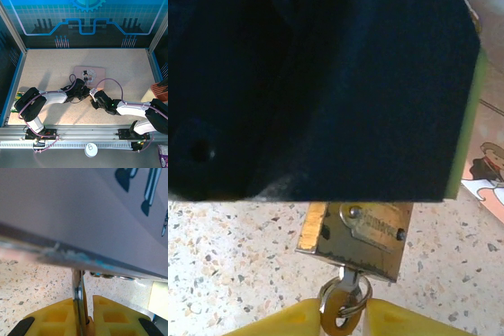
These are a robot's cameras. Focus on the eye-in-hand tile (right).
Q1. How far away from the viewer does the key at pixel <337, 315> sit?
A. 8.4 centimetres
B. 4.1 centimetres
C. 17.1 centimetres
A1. A.

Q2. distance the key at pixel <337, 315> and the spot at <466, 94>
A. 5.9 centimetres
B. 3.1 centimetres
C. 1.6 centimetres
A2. A.

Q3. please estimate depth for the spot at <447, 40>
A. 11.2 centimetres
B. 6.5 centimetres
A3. B.

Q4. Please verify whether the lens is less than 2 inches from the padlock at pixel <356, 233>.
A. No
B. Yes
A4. A.

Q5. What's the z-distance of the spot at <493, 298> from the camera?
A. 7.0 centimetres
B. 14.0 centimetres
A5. B.

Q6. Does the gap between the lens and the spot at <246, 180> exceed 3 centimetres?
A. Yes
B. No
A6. A.

